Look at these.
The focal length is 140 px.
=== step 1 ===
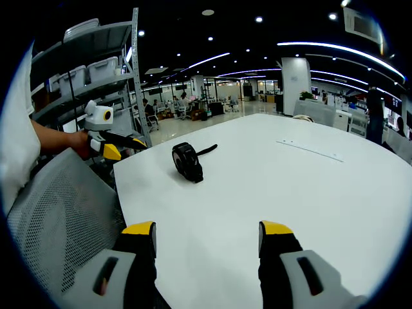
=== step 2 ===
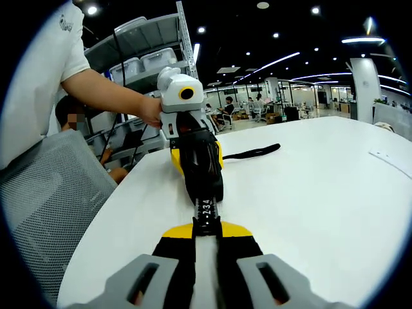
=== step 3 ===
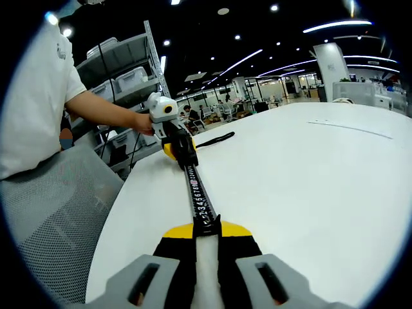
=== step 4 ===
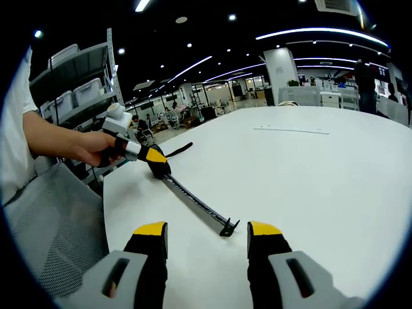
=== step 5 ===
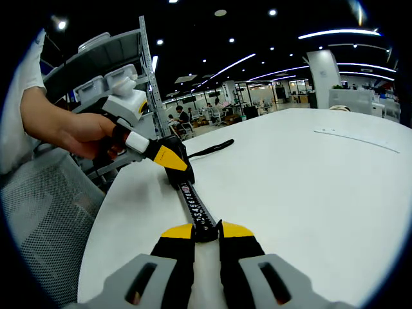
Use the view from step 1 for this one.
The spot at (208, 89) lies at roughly 5.403 m from the camera.
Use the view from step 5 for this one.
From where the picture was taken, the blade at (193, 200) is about 0.160 m away.
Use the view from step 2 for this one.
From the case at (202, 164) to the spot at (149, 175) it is 0.196 m.
